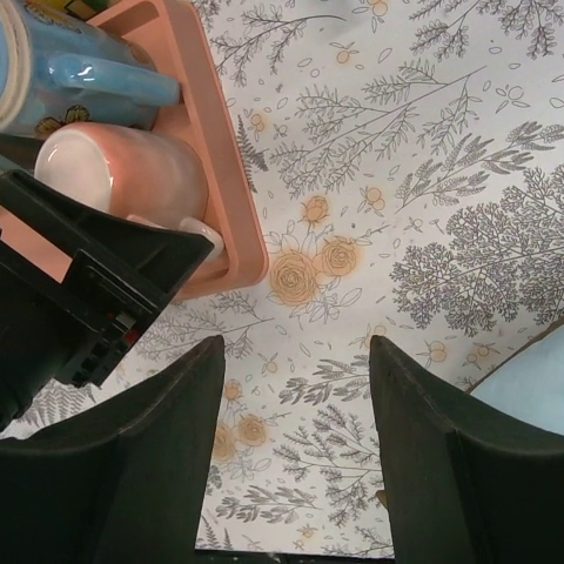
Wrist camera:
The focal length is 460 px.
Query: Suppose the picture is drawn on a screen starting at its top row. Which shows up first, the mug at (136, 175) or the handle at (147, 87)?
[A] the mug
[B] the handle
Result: B
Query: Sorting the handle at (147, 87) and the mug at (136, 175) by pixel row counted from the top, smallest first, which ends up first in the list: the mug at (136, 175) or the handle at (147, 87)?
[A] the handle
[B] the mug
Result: A
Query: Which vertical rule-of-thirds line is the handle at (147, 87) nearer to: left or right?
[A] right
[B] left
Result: B
